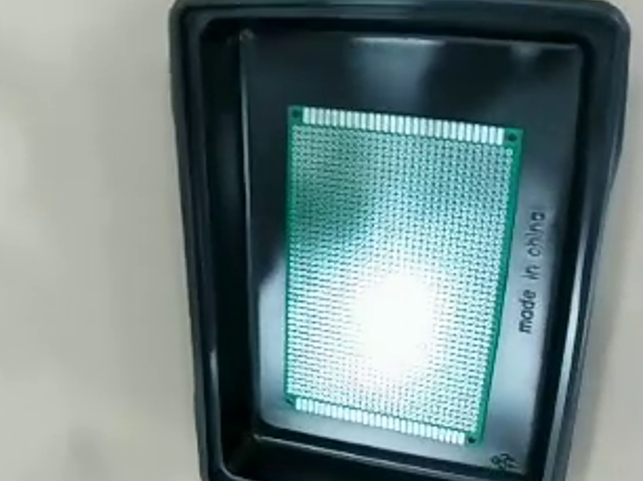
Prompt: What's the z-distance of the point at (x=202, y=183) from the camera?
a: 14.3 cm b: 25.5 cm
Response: b

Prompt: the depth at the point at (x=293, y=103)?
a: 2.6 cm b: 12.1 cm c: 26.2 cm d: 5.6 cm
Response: c

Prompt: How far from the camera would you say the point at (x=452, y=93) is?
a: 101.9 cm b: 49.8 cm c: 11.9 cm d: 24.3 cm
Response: d

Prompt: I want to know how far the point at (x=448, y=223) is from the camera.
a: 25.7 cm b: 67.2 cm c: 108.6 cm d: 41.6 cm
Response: a

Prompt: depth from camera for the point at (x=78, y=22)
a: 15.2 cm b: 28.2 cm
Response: b

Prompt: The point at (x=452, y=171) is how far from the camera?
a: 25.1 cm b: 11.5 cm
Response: a

